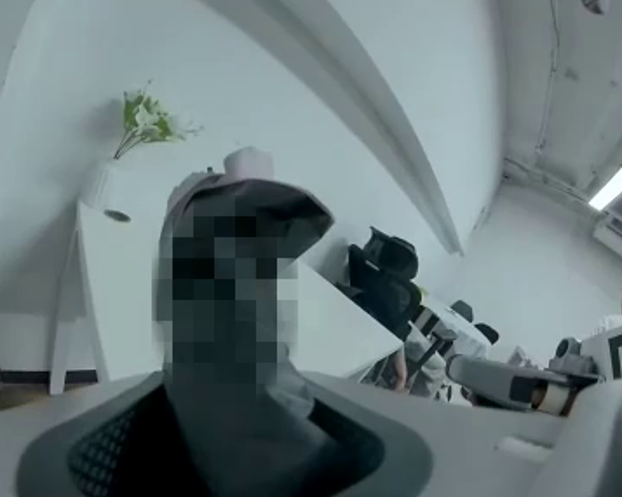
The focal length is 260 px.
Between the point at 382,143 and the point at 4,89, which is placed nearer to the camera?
the point at 4,89

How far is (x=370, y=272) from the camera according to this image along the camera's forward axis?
53.50 inches

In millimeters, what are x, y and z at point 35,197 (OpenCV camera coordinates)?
(-610, -120, 375)

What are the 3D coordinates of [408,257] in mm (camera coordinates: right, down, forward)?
(444, 40, 1240)

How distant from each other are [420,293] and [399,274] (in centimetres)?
12.6

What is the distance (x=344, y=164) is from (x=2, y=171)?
1191mm

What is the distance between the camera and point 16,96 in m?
0.256

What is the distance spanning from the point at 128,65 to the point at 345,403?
69.8 cm

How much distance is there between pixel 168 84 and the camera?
1.656 feet

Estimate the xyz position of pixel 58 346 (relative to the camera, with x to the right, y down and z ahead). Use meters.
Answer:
(-0.746, 0.323, 0.533)

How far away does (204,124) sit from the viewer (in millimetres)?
628

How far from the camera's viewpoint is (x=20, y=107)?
0.276 m

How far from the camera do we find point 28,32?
17.1 centimetres

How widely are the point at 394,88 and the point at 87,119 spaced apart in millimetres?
1000

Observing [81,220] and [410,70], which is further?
[410,70]

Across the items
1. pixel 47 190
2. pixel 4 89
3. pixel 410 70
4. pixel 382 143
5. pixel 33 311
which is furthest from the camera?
pixel 382 143

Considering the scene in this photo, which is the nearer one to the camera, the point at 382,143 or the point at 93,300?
the point at 93,300

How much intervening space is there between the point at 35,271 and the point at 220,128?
0.656m

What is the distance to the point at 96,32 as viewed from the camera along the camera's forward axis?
0.329m

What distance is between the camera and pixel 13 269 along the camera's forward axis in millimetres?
381

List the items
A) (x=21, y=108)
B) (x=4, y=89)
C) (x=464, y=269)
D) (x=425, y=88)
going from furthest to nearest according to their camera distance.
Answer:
(x=464, y=269) > (x=425, y=88) > (x=21, y=108) > (x=4, y=89)

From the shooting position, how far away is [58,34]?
271 millimetres

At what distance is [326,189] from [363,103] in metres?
0.397
